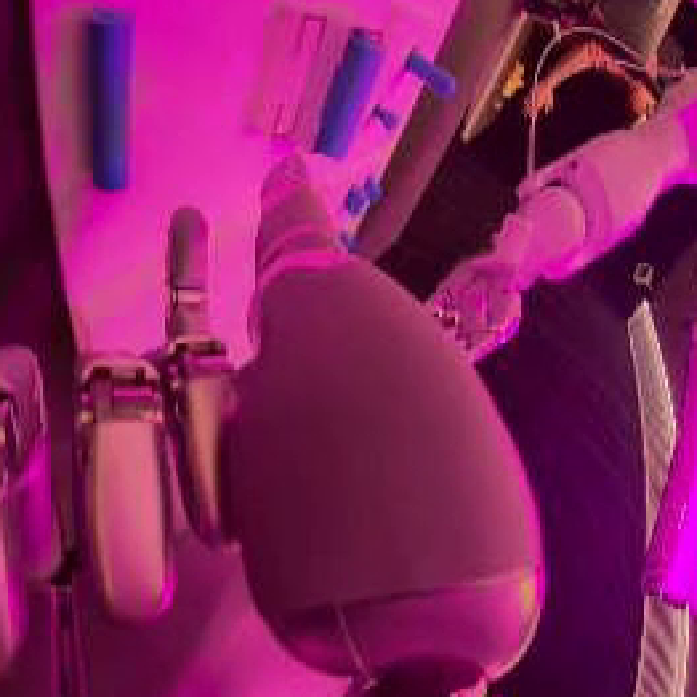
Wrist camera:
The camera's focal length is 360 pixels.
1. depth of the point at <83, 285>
The camera depth at the point at <83, 285> is 12.6 cm.
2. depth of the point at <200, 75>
The camera depth at the point at <200, 75> is 11.8 cm.
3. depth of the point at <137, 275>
The camera depth at the point at <137, 275> is 15.5 cm.
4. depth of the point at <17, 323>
The camera depth at the point at <17, 323> is 10.5 cm.
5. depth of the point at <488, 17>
The camera depth at the point at <488, 17> is 42.9 cm.
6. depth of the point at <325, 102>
The camera depth at the point at <325, 102> is 18.1 cm.
